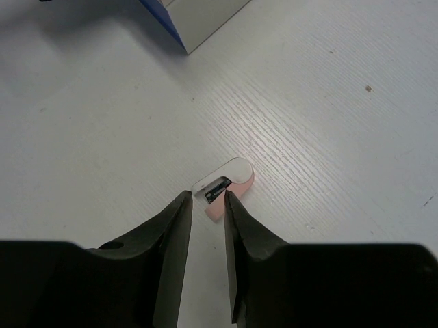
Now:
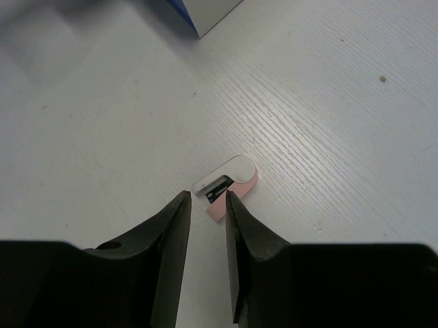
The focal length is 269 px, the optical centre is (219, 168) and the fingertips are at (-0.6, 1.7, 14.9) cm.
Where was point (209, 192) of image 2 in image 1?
[208, 192]
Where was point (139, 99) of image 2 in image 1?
[139, 103]
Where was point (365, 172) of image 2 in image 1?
[353, 174]
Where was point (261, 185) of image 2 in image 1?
[257, 186]
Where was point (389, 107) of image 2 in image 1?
[374, 114]
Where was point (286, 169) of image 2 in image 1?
[280, 171]
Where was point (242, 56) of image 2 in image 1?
[238, 64]
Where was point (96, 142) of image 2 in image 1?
[95, 144]
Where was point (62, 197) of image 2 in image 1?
[61, 198]
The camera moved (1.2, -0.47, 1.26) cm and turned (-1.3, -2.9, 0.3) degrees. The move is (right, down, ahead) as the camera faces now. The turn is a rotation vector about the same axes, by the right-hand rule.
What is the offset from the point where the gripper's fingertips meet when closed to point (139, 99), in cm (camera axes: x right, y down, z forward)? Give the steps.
Same point in image 1: (139, 103)
Lens distortion: small
Without the rotation = (139, 103) rotated by (1.3, 2.9, -0.3) degrees = (153, 98)
Disparity in x = 153 − 139 = 14 px
Pixels from centre = 153 − 219 = -66 px
Depth = (focal length × move right − pixels from centre × move ahead) / disparity = (269 × 1.2 − (-66) × 1.26) / 14 = (322.8 − (-83.16)) / 14 = 405.96 / 14 = 29.0 cm
Right of the camera = (x − centre x) × depth / focal length = (139 − 219) × 29.0 / 269 = -8.6 cm
Down from the camera = (y − centre y) × depth / focal length = (99 − 168) × 29.0 / 269 = -7.4 cm
Offset = (right, down, depth) − fingertips = (-8.6, -7.4, 29.0) − (-0.6, 1.7, 14.9) = (-8.0, -9.1, 14.1) cm
Between the fingers? no
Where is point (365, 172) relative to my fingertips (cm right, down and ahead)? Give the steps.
Same point in image 1: (353, 174)
Lens distortion: small
Without the rotation = (353, 174) rotated by (1.3, 2.9, -0.3) degrees = (370, 167)
Disparity in x = 370 − 365 = 5 px, too small to triangulate
Estimated depth ≈ 25.3 cm
Right of the camera ≈ 13.9 cm
Down from the camera ≈ 0.4 cm
Offset = (right, down, depth) − fingertips = (13.9, 0.4, 25.3) − (-0.6, 1.7, 14.9) = (14.5, -1.3, 10.4) cm
Between the fingers? no
